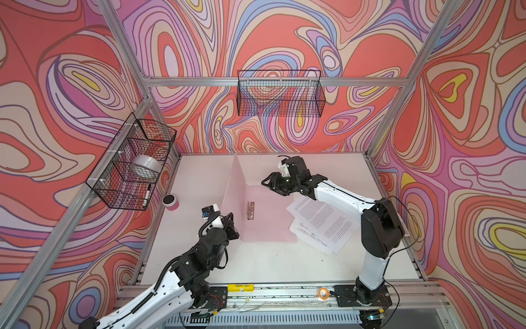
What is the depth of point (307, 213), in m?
0.98
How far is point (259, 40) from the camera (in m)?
0.82
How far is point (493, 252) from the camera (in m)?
0.58
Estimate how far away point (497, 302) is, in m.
0.58
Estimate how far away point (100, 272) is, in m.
0.69
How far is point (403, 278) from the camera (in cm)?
79.8
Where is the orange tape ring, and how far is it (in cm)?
(323, 293), 75.8 cm
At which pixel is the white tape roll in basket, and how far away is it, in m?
(148, 162), 0.739 m
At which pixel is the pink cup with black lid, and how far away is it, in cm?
(169, 201), 95.0 cm
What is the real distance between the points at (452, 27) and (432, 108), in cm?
28.0
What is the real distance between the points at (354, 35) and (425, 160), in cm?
59.2
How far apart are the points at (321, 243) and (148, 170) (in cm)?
75.4
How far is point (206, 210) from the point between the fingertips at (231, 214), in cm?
14.4
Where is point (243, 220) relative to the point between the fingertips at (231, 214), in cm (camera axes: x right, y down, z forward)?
2.8, 6.7, 18.8
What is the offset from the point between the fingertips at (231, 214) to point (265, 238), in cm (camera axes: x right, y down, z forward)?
12.8, 13.2, 12.3
